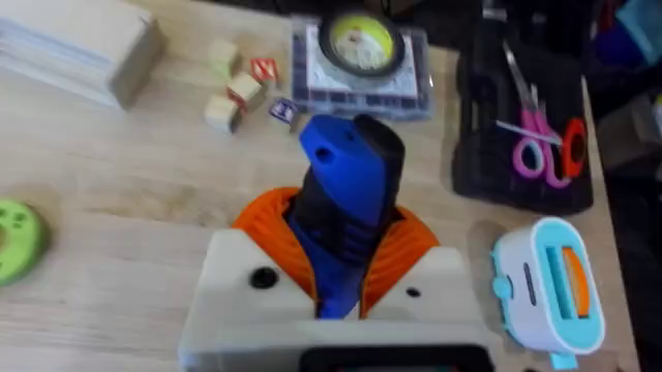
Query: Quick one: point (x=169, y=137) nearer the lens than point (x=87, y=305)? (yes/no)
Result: no
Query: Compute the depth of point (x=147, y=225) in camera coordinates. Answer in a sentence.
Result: Seen from the camera, point (x=147, y=225) lies at a depth of 422 mm.
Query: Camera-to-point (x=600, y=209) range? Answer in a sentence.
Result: The camera is separated from point (x=600, y=209) by 529 mm.
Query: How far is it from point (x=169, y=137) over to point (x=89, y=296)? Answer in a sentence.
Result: As the crow flies, point (x=169, y=137) to point (x=89, y=296) is 192 mm.
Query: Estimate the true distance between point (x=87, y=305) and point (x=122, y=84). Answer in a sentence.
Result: Between point (x=87, y=305) and point (x=122, y=84), the distance is 245 mm.
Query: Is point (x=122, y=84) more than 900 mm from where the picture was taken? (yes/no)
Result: no
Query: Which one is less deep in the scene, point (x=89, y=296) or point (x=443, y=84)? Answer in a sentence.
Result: In the comparison between point (x=89, y=296) and point (x=443, y=84), the closer to the camera is point (x=89, y=296).
